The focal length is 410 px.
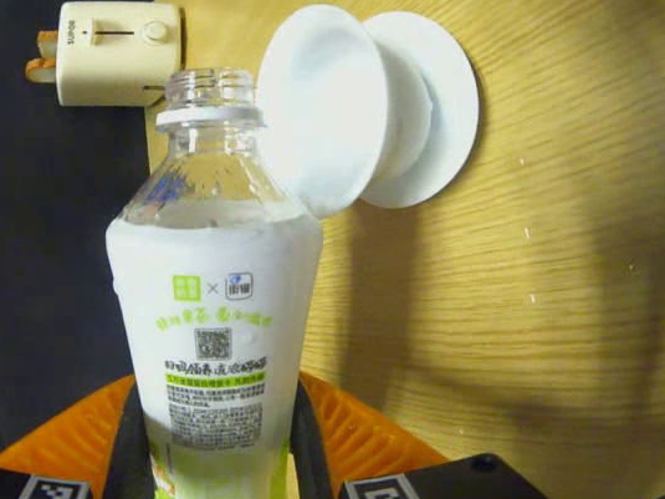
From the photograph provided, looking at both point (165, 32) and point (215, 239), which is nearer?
point (215, 239)

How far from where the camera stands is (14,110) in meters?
0.452

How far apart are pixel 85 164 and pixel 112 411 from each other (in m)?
0.592

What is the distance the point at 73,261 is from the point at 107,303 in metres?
0.093

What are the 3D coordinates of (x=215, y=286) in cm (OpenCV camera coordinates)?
(-2.5, 0.9, 8.3)

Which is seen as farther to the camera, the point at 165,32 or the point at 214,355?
the point at 165,32

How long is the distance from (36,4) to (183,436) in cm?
75.4

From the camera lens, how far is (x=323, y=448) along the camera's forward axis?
96 millimetres

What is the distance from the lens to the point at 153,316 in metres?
0.086

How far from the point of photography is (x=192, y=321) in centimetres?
8.5

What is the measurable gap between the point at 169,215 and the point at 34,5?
2.338 feet

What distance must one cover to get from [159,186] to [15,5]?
71.3 cm

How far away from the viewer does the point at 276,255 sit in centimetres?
8.8

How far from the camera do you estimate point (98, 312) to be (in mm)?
537

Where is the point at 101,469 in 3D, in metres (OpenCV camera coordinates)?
(-0.049, 0.063, 0.070)

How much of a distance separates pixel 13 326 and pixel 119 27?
1.715 feet

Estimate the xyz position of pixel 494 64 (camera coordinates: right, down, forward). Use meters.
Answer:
(0.066, -0.073, 0.126)

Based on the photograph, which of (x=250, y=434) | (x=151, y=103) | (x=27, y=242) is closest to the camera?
(x=250, y=434)

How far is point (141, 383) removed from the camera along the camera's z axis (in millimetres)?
98

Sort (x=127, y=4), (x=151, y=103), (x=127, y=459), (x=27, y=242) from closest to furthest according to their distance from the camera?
(x=127, y=459) < (x=127, y=4) < (x=27, y=242) < (x=151, y=103)

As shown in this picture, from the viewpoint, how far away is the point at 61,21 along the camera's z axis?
33.2 centimetres

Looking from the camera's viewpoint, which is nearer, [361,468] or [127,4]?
[361,468]

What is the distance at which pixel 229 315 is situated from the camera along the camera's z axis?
0.087 metres
